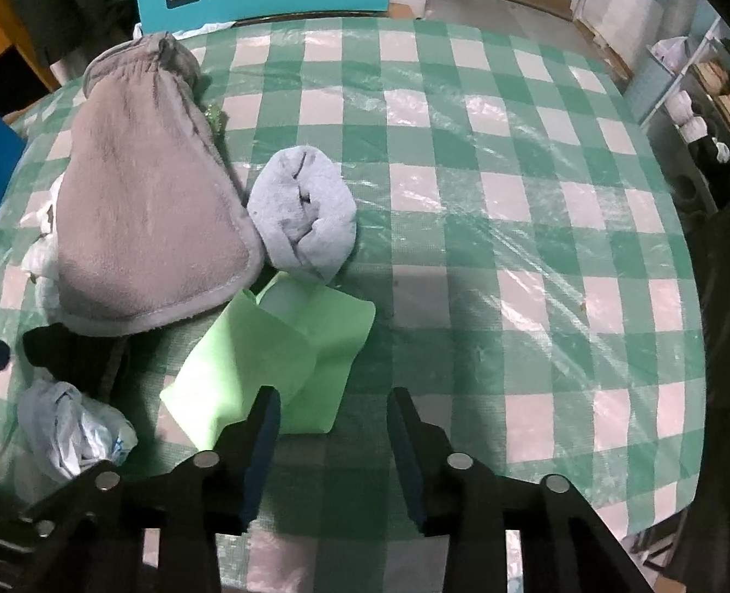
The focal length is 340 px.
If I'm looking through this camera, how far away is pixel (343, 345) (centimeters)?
14.7 centimeters
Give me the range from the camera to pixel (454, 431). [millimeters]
148 millimeters
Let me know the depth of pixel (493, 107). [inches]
8.2 inches
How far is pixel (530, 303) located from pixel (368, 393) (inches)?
4.0 inches
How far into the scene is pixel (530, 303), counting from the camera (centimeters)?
17.1 centimeters
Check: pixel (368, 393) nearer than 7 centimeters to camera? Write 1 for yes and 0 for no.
0
